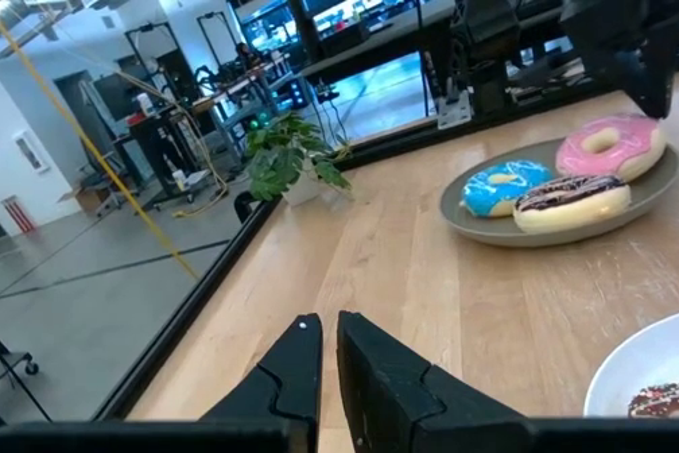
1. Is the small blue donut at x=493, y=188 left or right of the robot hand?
Should be right.
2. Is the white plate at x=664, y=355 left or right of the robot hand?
Should be right.
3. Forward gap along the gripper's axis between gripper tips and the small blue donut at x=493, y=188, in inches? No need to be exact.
It's 13 inches.
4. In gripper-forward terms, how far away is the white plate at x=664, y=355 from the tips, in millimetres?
About 103 millimetres, forward only.
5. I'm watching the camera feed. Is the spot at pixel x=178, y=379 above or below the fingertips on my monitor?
The spot at pixel x=178, y=379 appears below the fingertips in the frame.
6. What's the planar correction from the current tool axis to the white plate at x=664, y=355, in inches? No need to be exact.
It's 8 inches to the right and 3 inches down in the gripper's frame.
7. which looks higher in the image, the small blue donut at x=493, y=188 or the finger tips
In the image, the small blue donut at x=493, y=188 appears higher than the finger tips.
